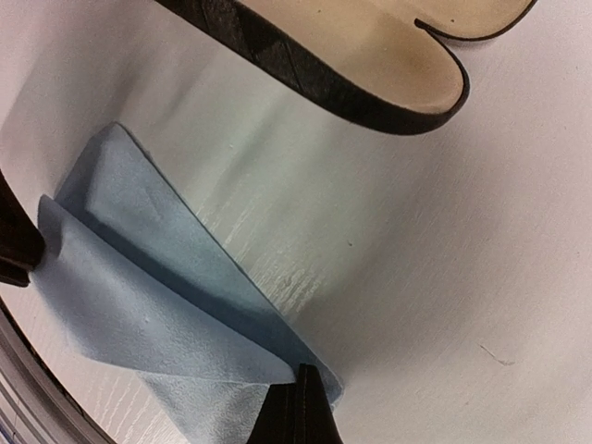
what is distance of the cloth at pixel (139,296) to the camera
Maybe 10.2 centimeters.

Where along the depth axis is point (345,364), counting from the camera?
Estimated at 9.6 centimeters.

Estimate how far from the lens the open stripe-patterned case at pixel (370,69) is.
I'd estimate 9.3 centimeters.

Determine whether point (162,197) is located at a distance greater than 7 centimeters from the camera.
Yep

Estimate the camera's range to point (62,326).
The depth is 11.2 centimeters.

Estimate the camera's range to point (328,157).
Point (328,157) sits about 9.7 centimeters away.

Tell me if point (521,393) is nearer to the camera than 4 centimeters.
Nope

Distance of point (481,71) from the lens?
Somewhere near 8.6 centimeters.

